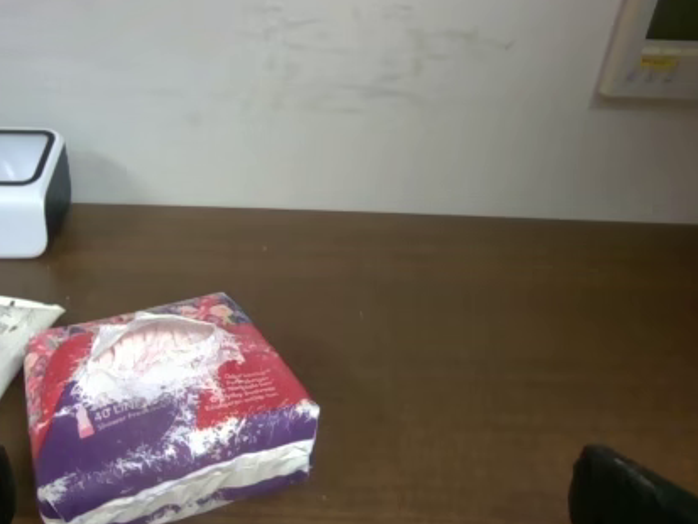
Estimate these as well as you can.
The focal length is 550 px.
Determine the distance from the surface at (687, 484) to the surface at (117, 132). Use a full sentence. Answer: The direct distance between the surface at (687, 484) and the surface at (117, 132) works out to 56.8 cm.
I want to know how far the surface at (555, 294) is from the camera. Use a full sentence. Answer: The distance between the lens and the surface at (555, 294) is 51.6 cm.
Judge whether the surface at (614, 22) lies more than 70 cm away from the camera. Answer: No
Please tell me the depth of the surface at (335, 7) as seen from the camera. Use a full sentence. Answer: The distance from the camera to the surface at (335, 7) is 54.0 cm.
